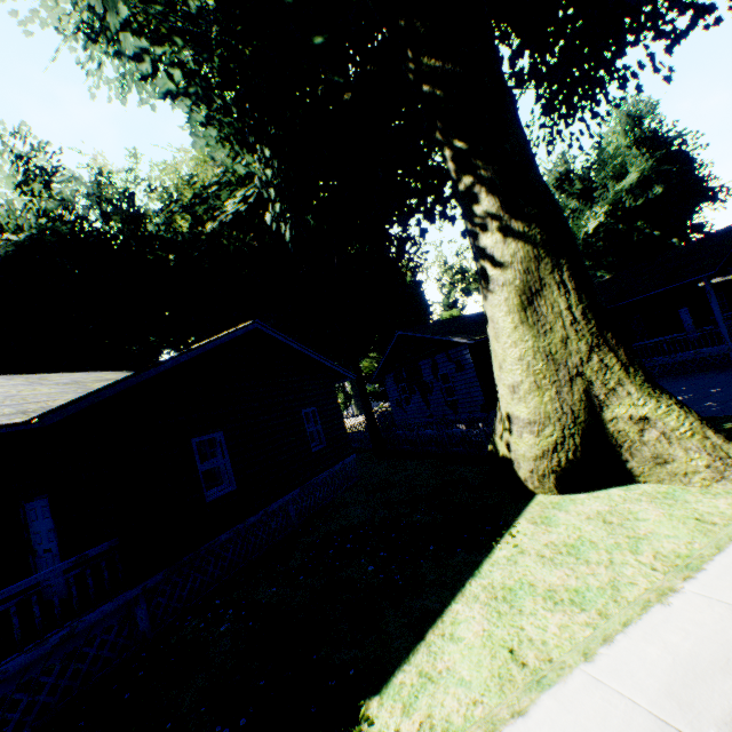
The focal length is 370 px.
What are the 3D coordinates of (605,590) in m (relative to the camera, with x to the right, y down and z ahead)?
(3.17, 2.98, 4.85)

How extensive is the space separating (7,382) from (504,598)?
11986 millimetres

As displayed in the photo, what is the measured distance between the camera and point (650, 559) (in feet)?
17.1

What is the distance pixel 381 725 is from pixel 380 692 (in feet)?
1.41

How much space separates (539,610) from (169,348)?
35.4m

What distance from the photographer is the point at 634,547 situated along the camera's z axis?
560 cm

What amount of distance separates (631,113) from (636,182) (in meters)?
7.09

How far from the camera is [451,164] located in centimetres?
1002

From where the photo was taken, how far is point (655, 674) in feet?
11.2

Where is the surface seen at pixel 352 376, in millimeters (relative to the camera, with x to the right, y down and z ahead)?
(-624, 516, 17375)

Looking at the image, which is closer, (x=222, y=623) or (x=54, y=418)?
(x=54, y=418)

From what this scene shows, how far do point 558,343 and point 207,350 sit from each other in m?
9.19

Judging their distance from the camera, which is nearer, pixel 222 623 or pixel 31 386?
pixel 222 623

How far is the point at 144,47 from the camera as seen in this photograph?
12.2 meters

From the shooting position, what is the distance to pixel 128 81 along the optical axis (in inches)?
666

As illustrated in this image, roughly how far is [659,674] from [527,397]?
19.2ft

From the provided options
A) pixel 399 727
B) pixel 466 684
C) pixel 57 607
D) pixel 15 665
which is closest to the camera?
pixel 399 727

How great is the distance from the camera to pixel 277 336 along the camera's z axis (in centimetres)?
1277

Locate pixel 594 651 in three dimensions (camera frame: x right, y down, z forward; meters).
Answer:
(2.40, 3.00, 3.85)

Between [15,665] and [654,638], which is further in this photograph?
[15,665]

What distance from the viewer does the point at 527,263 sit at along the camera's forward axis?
886 cm

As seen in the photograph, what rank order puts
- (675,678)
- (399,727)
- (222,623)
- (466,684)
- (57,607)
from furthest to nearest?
(222,623)
(57,607)
(466,684)
(399,727)
(675,678)

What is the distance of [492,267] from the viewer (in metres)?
9.45
